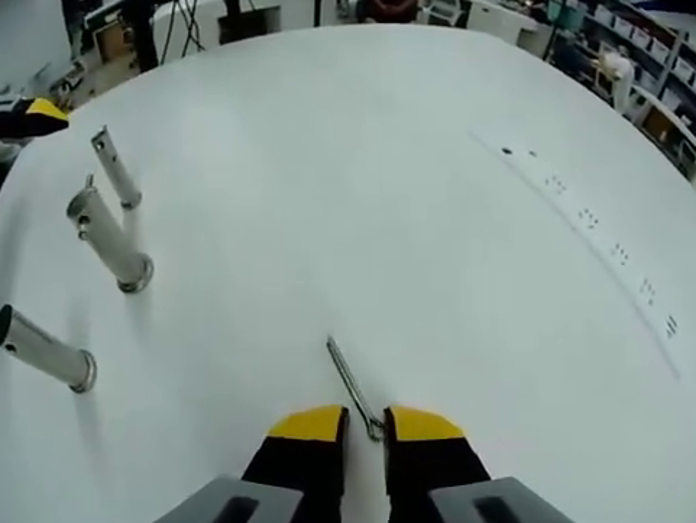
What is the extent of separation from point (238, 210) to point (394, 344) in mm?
123

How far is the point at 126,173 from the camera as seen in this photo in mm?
167

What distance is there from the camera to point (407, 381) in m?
0.129

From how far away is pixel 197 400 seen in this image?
0.385 feet

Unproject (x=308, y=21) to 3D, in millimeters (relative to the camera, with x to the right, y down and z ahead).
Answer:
(-248, -1512, 1472)

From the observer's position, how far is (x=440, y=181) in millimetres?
207

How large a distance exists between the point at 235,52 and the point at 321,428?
1.674 ft

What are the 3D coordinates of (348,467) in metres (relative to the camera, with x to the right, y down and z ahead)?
(0.000, 0.085, 0.106)

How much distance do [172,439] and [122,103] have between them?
429 millimetres

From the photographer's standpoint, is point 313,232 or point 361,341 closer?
point 361,341

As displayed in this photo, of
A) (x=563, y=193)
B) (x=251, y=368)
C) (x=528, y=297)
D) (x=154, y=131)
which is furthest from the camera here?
(x=154, y=131)

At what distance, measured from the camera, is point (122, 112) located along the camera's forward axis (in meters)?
0.280

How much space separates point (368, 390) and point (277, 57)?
43.0cm

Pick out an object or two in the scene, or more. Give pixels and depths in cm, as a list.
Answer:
- white power strip (586,231): 19.3 cm
- cotter pin (349,383): 12.7 cm

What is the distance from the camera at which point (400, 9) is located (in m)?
1.600

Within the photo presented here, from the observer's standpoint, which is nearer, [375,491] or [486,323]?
[375,491]

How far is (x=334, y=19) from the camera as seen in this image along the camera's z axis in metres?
1.626

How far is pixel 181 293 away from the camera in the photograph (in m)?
0.148
